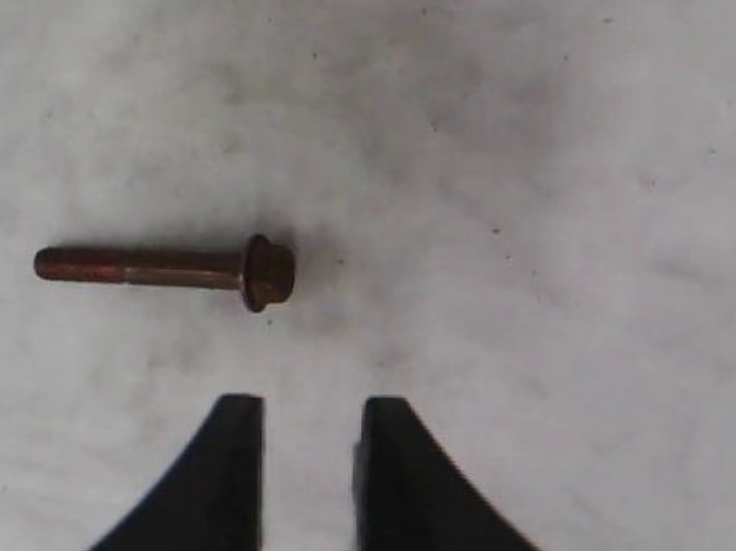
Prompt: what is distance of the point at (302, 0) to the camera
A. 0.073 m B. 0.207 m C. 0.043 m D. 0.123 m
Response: B

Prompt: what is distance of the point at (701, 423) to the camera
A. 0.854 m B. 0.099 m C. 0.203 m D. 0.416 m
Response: C

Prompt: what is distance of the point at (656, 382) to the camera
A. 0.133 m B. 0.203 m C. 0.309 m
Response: B

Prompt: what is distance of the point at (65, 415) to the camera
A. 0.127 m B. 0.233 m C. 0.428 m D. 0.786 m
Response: B

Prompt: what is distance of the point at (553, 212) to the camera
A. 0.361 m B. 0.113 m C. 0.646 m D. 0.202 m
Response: D

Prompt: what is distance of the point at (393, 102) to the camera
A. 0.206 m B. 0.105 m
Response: A

